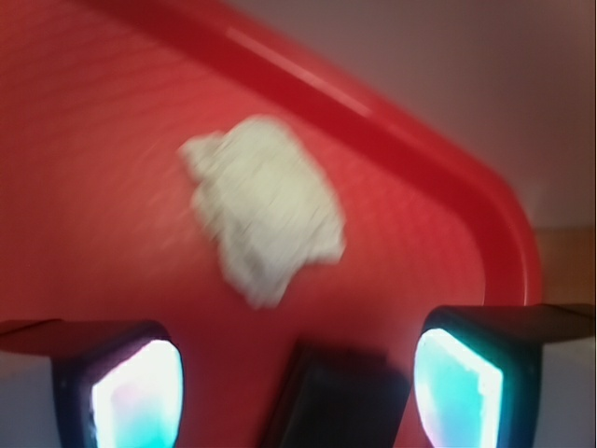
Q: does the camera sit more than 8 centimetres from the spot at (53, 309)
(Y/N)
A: Y
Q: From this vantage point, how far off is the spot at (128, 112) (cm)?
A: 12.4 centimetres, roughly.
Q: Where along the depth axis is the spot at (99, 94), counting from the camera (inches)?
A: Close to 4.8 inches.
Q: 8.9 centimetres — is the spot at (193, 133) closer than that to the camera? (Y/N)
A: N
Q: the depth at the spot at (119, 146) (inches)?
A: Looks like 4.8 inches.
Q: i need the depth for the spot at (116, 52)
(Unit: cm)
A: 12.4 centimetres or so.
